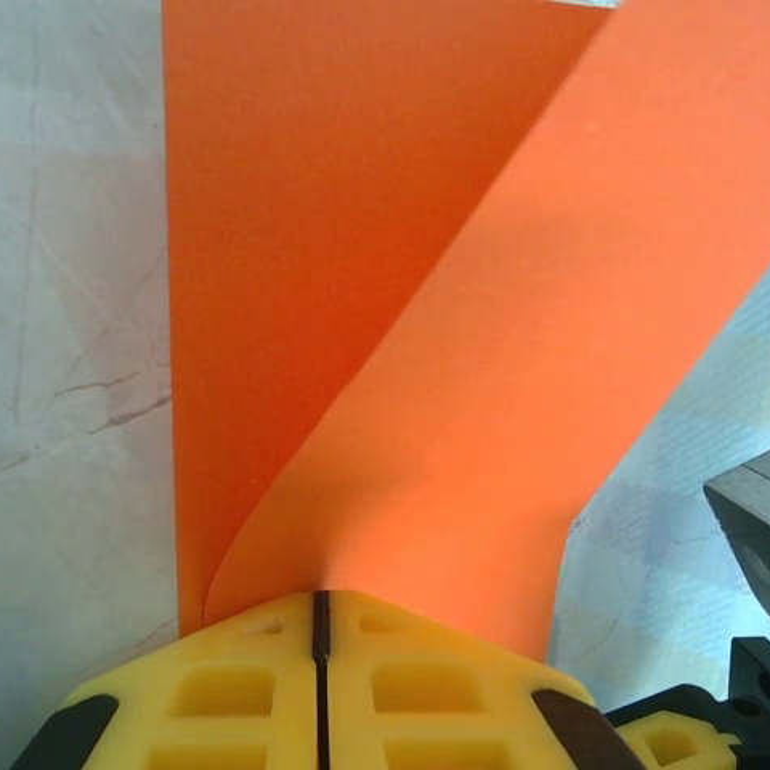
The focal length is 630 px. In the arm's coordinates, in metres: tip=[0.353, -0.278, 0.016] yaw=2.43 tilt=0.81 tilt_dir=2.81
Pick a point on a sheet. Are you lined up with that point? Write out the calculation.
Sheet: at (453, 321)
Spot straight below the gripper: (308, 618)
Offset right in the image ≈ 0.019 m
Offset up in the image ≈ 0.044 m
Image right, in the arm's axes = (cos(yaw), sin(yaw)) = (cos(2.43), sin(2.43)) = (-0.757, 0.653)
Image up, in the arm's axes = (-sin(yaw), cos(yaw)) = (-0.653, -0.757)
Move = offset right · image right + offset up · image up = 0.019 · (-0.757, 0.653) + 0.044 · (-0.653, -0.757) = (-0.043, -0.021) m
New position = tip + move = (0.353, -0.278) + (-0.043, -0.021) = (0.310, -0.299) m
Length of the move = √((-0.043)² + (-0.021)²) = 0.048 m
Lined up (within 0.02 m)? 0.048 ≥ 0.02, so no
